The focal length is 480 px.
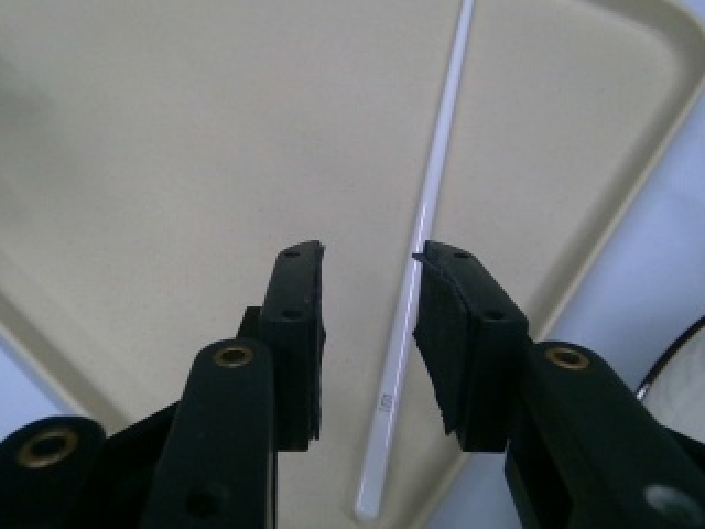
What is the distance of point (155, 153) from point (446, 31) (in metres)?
0.152

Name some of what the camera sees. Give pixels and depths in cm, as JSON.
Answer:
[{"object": "chopstick", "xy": [437, 166], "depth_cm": 21.3}]

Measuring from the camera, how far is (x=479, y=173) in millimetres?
213

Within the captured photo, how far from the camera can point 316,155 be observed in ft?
0.724

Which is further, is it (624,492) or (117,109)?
(117,109)

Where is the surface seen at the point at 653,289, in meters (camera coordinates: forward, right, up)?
(0.192, 0.117, -0.010)

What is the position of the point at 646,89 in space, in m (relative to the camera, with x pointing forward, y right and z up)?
(0.225, 0.135, 0.080)

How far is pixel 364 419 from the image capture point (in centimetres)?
19.1

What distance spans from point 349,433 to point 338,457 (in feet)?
0.033

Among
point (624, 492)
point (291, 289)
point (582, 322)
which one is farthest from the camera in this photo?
point (582, 322)

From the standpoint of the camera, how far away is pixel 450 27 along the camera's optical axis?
0.236 meters

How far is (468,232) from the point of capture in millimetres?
206

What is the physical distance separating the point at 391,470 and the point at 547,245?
11.1cm

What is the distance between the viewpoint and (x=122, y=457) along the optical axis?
0.200 feet

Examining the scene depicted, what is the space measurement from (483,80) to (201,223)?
14.5 cm

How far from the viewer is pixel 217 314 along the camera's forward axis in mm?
202

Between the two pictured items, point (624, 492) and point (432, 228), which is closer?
point (624, 492)

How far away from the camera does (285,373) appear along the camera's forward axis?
0.078 metres
